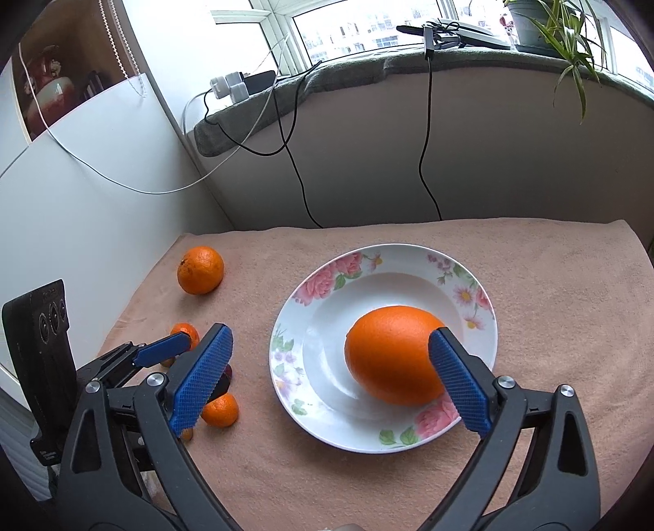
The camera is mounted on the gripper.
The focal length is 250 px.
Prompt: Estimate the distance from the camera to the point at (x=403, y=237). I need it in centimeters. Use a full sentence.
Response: The distance from the camera to the point at (x=403, y=237) is 27.9 centimetres.

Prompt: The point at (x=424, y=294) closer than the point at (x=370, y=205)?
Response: Yes

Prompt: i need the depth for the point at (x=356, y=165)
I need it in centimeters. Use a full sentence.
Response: The range from the camera to the point at (x=356, y=165) is 40.0 centimetres.

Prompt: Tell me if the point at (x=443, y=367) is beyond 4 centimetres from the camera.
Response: Yes

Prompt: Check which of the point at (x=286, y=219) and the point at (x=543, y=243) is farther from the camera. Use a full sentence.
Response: Comparing how far the point at (x=286, y=219) and the point at (x=543, y=243) are from the camera, the farther is the point at (x=286, y=219).

